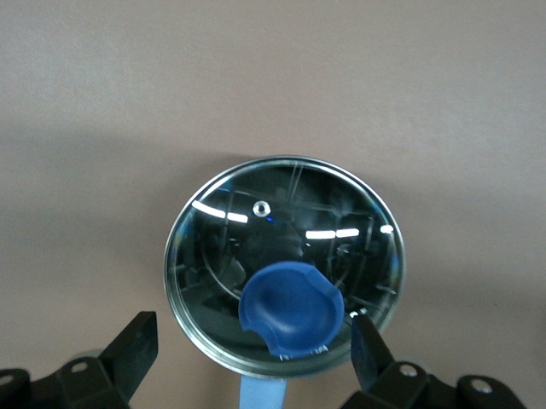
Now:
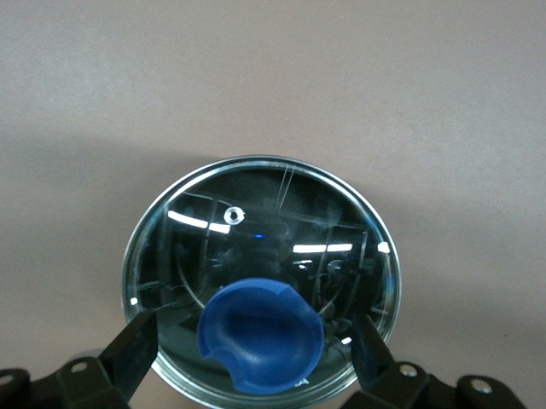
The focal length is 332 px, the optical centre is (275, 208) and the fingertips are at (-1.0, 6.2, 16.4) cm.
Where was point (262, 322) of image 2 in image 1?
[291, 298]
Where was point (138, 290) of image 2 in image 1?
[176, 274]
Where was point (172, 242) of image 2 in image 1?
[207, 233]
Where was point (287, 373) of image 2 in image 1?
[314, 339]
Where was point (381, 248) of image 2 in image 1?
[383, 230]
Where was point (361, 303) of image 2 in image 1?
[367, 280]
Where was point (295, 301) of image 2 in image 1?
[319, 279]
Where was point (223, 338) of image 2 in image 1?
[260, 312]
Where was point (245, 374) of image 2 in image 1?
[278, 340]
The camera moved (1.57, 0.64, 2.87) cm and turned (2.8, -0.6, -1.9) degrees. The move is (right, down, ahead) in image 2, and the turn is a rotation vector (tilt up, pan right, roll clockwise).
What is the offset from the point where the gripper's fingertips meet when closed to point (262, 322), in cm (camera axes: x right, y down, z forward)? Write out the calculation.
Match in image 1: (291, 298)
Lens distortion: small
Without the rotation = (291, 298) rotated by (-2.8, 0.6, 1.9) degrees = (291, 316)
Disparity in x = 291 - 262 = 29 px
Pixels from centre = 291 - 275 = 16 px
Depth = (focal length · move right - pixels from centre · move ahead) / disparity = (332 · 1.57 - 16 · 2.87) / 29 = (521.24 - 45.92) / 29 = 475.32 / 29 = 16.4 cm
Right of the camera = (x - centre x) · depth / focal length = (262 - 275) · 16.4 / 332 = -0.6 cm
Down from the camera = (y - centre y) · depth / focal length = (322 - 208) · 16.4 / 332 = 5.6 cm
Offset = (right, down, depth) - fingertips = (-0.6, 5.6, 16.4) - (-1.0, 6.2, 16.4) = (0.4, -0.6, 0.0) cm
Between the fingers? yes
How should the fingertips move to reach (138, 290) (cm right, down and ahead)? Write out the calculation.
Match in image 1: (176, 274)
Lens distortion: small
Without the rotation = (176, 274) rotated by (-2.8, 0.6, 1.9) degrees = (176, 288)
Disparity in x = 176 - 138 = 38 px
Pixels from centre = 176 - 275 = -99 px
Depth = (focal length · move right - pixels from centre · move ahead) / disparity = (332 · 1.57 - (-99) · 2.87) / 38 = (521.24 - (-284.13)) / 38 = 805.37 / 38 = 21.2 cm
Right of the camera = (x - centre x) · depth / focal length = (138 - 275) · 21.2 / 332 = -8.7 cm
Down from the camera = (y - centre y) · depth / focal length = (290 - 208) · 21.2 / 332 = 5.2 cm
Offset = (right, down, depth) - fingertips = (-8.7, 5.2, 21.2) - (-1.0, 6.2, 16.4) = (-7.7, -1.0, 4.8) cm
Between the fingers? no
